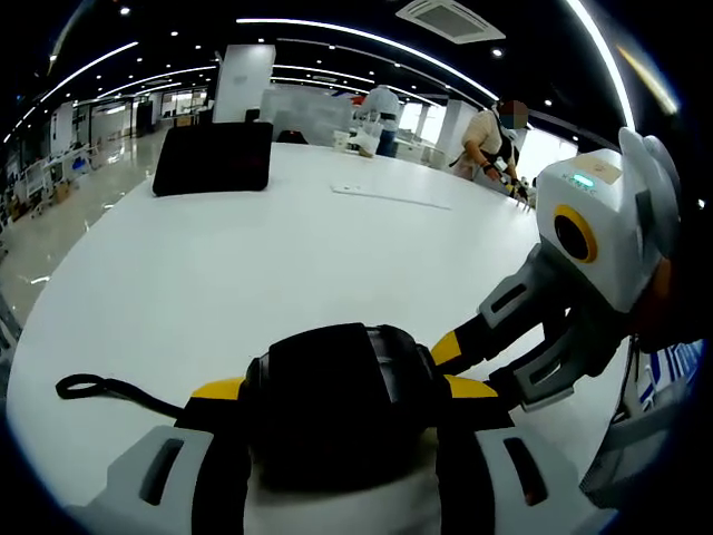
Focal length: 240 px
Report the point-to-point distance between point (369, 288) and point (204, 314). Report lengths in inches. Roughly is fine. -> 6 inches
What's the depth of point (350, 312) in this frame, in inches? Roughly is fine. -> 8 inches
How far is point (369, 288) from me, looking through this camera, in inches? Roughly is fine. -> 10 inches
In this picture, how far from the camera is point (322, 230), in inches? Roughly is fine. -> 12 inches
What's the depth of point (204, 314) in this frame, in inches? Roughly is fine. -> 7 inches
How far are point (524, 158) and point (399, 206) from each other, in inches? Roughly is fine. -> 242 inches
